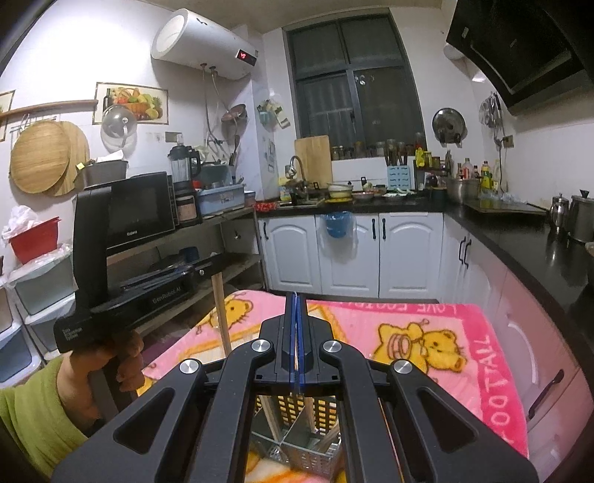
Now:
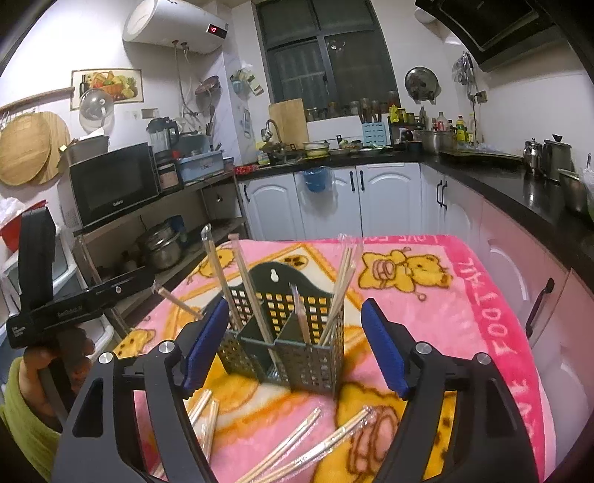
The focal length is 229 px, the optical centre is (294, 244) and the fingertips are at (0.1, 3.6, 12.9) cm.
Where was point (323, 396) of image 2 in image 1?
[320, 477]
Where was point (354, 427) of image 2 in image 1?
out of view
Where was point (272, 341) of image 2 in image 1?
[280, 440]
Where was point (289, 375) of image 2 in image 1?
[290, 459]
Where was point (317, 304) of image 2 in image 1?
[327, 406]
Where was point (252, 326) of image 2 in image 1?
[261, 421]
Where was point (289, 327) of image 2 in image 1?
[297, 425]
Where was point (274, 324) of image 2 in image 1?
[284, 416]
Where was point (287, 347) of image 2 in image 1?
[292, 448]
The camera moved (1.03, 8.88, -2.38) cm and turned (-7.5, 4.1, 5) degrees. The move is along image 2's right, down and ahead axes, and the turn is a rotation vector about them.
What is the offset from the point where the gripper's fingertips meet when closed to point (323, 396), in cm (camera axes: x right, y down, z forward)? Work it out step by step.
In image 1: (320, 477)
Lens distortion: too large to triangulate
Depth ≈ 25.1 cm
Right of the camera ≈ 3.8 cm
Down from the camera ≈ 20.1 cm
Offset = (right, down, depth) - fingertips = (3.8, 20.1, 25.1) - (0.1, 3.6, 12.9) = (3.7, 16.5, 12.2) cm
Would the fingertips close on that exact spot? no
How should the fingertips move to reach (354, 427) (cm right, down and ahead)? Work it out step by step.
In image 1: out of view, so can't triangulate
Depth ≈ 19.9 cm
Right of the camera ≈ 7.1 cm
Down from the camera ≈ 21.6 cm
Offset = (right, down, depth) - fingertips = (7.1, 21.6, 19.9) - (0.1, 3.6, 12.9) = (7.0, 18.0, 7.0) cm
Would the fingertips close on that exact spot? no
